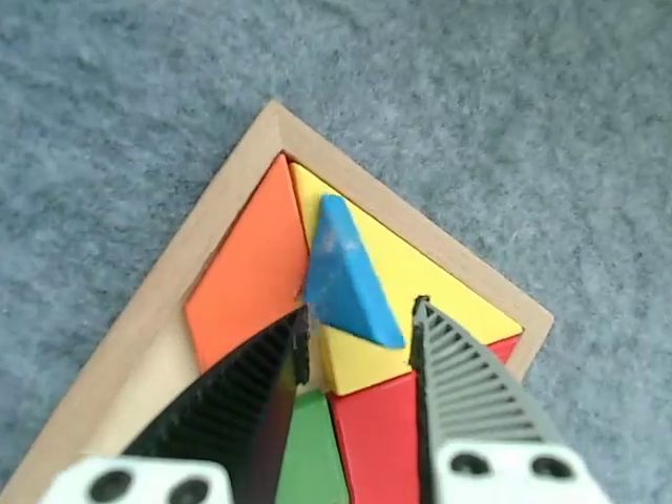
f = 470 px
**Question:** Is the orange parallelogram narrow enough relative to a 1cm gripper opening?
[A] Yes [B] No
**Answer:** B

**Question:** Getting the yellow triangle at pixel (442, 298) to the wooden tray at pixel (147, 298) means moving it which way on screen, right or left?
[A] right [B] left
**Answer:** B

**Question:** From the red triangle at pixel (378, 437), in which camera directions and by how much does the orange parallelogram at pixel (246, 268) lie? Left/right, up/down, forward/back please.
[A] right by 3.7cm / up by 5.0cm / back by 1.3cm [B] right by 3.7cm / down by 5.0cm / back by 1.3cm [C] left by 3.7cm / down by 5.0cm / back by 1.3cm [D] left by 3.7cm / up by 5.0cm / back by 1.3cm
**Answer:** D

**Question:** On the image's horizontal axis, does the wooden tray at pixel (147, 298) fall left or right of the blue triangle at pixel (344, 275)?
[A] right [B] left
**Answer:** B

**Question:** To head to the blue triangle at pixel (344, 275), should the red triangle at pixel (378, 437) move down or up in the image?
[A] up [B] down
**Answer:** A

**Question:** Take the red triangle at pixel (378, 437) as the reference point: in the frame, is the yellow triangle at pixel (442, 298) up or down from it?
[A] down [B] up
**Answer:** B

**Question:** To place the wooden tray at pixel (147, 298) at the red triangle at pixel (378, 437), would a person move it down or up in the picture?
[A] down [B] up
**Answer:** A

